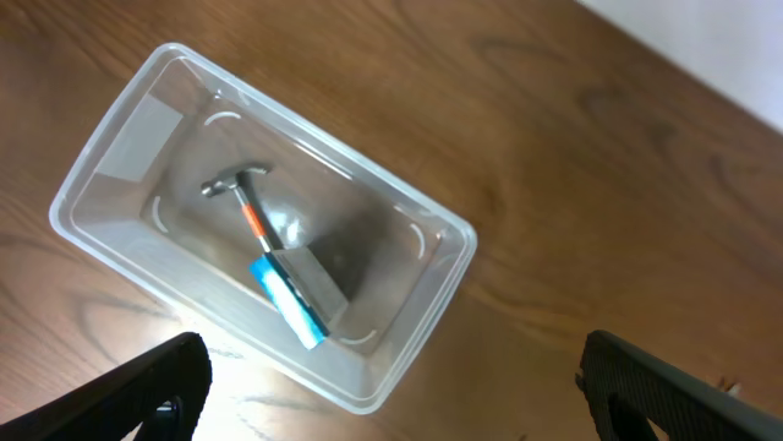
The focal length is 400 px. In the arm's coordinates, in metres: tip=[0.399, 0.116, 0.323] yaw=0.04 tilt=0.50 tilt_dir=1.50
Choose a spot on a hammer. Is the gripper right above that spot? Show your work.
Hammer: pixel (291, 276)
Going straight down, the gripper lands at: (369, 271)
Gap right in the image: about -0.062 m
Gap up in the image: about 0.004 m
Image right, in the arm's axes = (cos(yaw), sin(yaw)) = (cos(0.04), sin(0.04)) = (0.999, 0.040)
Image up, in the arm's axes = (-sin(yaw), cos(yaw)) = (-0.040, 0.999)
Move = gap right * image right + gap up * image up = -0.062 * (0.999, 0.040) + 0.004 * (-0.040, 0.999) = (-0.062, 0.002) m
Goal = tip + move = (0.399, 0.116) + (-0.062, 0.002) = (0.337, 0.118) m
Length of the move = sqrt((-0.062)^2 + 0.002^2) = 0.062 m
Lined up (within 0.02 m)? 0.062 >= 0.02, so no
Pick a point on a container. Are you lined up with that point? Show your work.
Container: pixel (189, 124)
Going straight down, the gripper lands at: (369, 271)
Gap right in the image: about -0.195 m
Gap up in the image: about 0.156 m
Image right, in the arm's axes = (cos(yaw), sin(yaw)) = (cos(0.04), sin(0.04)) = (0.999, 0.040)
Image up, in the arm's axes = (-sin(yaw), cos(yaw)) = (-0.040, 0.999)
Move = gap right * image right + gap up * image up = -0.195 * (0.999, 0.040) + 0.156 * (-0.040, 0.999) = (-0.201, 0.148) m
Goal = tip + move = (0.399, 0.116) + (-0.201, 0.148) = (0.198, 0.264) m
Length of the move = sqrt((-0.201)^2 + 0.148^2) = 0.250 m
Lined up (within 0.02 m)? 0.250 >= 0.02, so no
